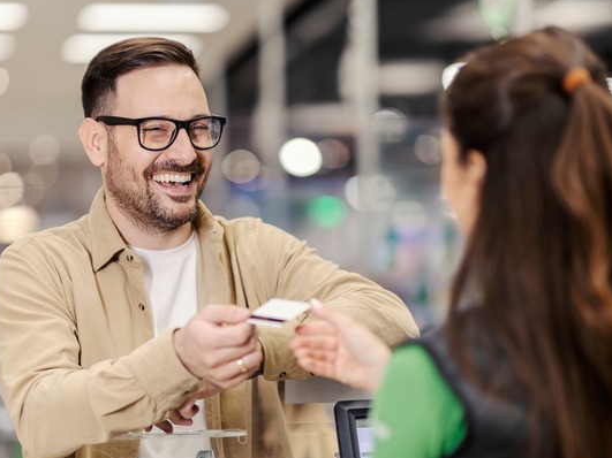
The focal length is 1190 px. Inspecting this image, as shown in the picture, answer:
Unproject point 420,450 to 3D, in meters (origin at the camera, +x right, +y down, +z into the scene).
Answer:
(0.13, 0.25, 1.32)

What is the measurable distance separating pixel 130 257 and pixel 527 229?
108cm

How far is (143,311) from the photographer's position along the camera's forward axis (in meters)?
2.20

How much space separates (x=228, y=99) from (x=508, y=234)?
48.4 ft

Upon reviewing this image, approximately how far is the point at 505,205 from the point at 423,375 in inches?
8.3

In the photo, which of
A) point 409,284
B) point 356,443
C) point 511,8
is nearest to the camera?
point 356,443

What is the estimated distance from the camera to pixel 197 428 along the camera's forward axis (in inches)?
84.6

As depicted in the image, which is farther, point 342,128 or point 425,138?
point 342,128

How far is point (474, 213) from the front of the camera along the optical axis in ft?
4.55

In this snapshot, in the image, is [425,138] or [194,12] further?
[194,12]

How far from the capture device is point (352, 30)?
37.4 feet

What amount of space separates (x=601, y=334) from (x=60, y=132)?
15.5m

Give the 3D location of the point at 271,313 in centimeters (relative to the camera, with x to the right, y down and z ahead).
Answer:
(-5, 12, 162)

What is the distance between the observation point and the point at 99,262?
221 centimetres

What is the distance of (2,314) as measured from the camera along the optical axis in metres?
2.09

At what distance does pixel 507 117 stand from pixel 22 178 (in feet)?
51.0

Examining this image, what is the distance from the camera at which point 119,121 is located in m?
2.26

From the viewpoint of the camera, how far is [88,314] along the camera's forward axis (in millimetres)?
2147

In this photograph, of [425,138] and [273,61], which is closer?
[425,138]

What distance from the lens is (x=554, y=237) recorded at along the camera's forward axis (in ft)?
4.32

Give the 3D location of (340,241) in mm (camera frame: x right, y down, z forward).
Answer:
(320, 112, 11023)

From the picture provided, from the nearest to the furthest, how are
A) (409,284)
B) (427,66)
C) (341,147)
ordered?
(409,284)
(341,147)
(427,66)

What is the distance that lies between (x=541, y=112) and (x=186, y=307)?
3.63 feet
